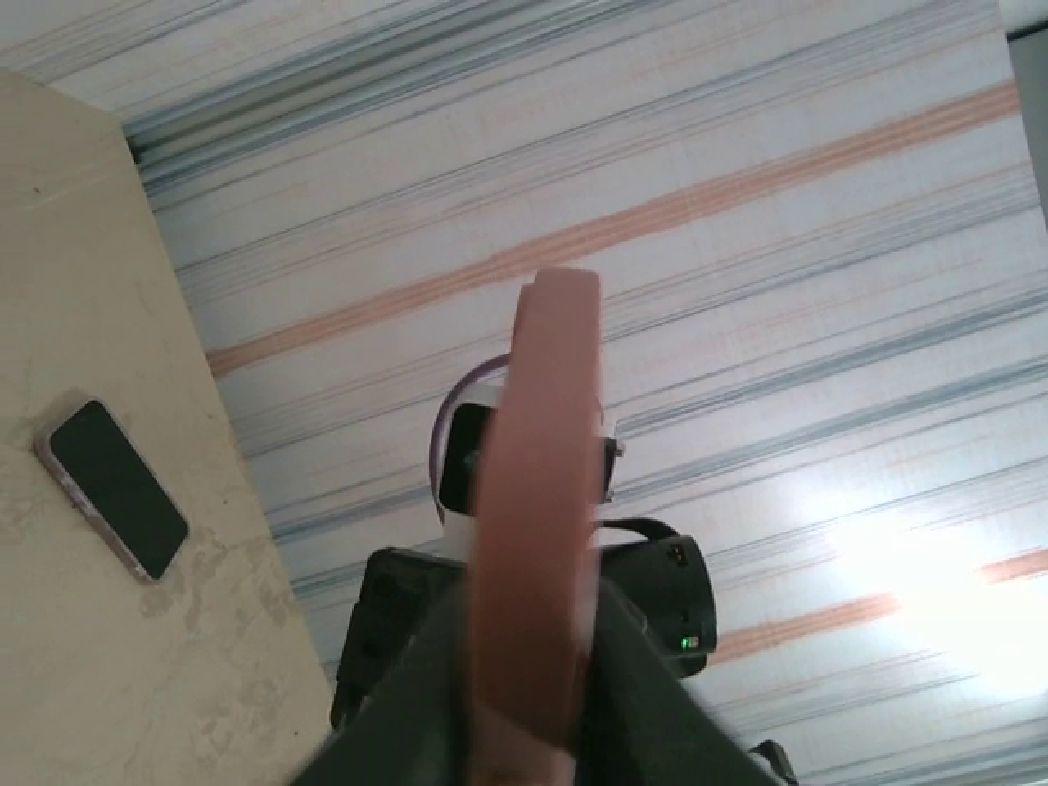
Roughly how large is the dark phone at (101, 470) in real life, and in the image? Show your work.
Physical size ≈ 14.6 cm
Edges: (62, 419), (171, 560)
Apparent size = √((171 − 62)² + (560 − 419)²) = 178 px
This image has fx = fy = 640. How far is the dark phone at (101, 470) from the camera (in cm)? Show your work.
Depth = focal length × physical size ÷ apparent size = 640 × 14.6 ÷ 178 = 52.5 cm
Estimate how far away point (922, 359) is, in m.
0.732
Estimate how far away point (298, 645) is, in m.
0.709
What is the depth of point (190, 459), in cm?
62.0
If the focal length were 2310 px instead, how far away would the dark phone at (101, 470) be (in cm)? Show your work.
Depth = focal length × physical size ÷ apparent size = 2310 × 14.6 ÷ 178 = 189.5 cm
